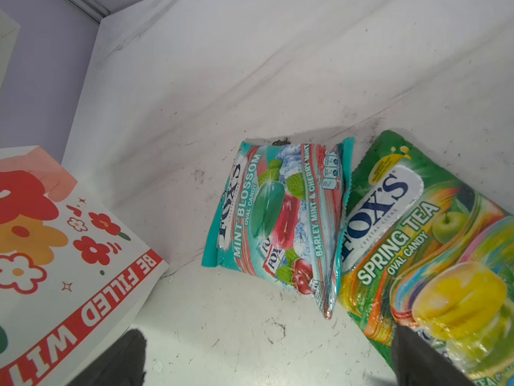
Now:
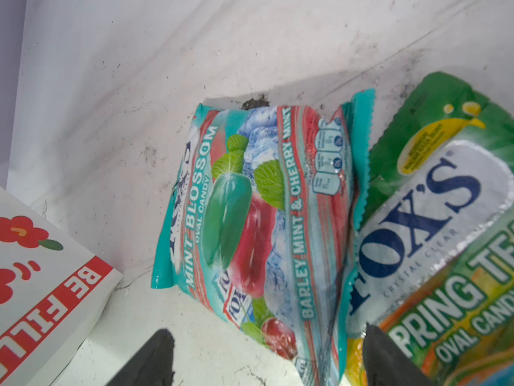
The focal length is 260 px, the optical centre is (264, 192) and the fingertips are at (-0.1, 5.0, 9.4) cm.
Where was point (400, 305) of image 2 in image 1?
[370, 250]
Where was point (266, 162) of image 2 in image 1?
[294, 174]
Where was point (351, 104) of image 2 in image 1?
[342, 144]
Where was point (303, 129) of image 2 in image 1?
[316, 156]
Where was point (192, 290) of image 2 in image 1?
[238, 260]
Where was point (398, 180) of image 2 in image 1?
[369, 187]
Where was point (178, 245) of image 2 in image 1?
[229, 230]
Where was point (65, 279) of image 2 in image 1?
[136, 259]
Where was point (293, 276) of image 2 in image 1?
[311, 233]
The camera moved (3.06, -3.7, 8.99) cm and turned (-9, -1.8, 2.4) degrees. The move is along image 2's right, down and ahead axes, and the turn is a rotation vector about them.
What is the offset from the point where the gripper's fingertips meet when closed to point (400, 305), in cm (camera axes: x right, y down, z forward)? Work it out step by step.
In image 1: (370, 250)
Lens distortion: small
Without the rotation = (370, 250) rotated by (9, 1.8, -2.4) degrees = (379, 204)
Disparity in y = 204 − 305 = -101 px
Pixels from centre = 204 − 192 = 12 px
Depth = (focal length × move down − pixels from centre × move ahead) / disparity = (260 × (-3.7) − 12 × 8.99) / (-101) = (-962 − 107.88) / (-101) = -1069.88 / (-101) = 10.6 cm
Right of the camera ≈ 5.6 cm
Down from the camera ≈ 4.3 cm
From the fingertips = (right, down, depth) − fingertips = (5.6, 4.3, 10.6) − (-0.1, 5.0, 9.4) = (5.7, -0.7, 1.2) cm
Would the fingertips close on that exact spot? no
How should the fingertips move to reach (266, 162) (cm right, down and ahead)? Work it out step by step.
In image 1: (294, 174)
Lens distortion: small
Without the rotation = (294, 174) rotated by (9, 1.8, -2.4) degrees = (301, 131)
Disparity in x = 301 − 266 = 35 px
Pixels from centre = 301 − 264 = 37 px
Depth = (focal length × move right − pixels from centre × move ahead) / disparity = (260 × 3.06 − 37 × 8.99) / 35 = (795.6 − 332.63) / 35 = 462.97 / 35 = 13.2 cm
Right of the camera = (x − centre x) × depth / focal length = (266 − 264) × 13.2 / 260 = 0.1 cm
Down from the camera = (y − centre y) × depth / focal length = (162 − 192) × 13.2 / 260 = -1.5 cm
From the fingertips = (right, down, depth) − fingertips = (0.1, -1.5, 13.2) − (-0.1, 5.0, 9.4) = (0.2, -6.5, 3.8) cm
Would the fingertips close on that exact spot? no
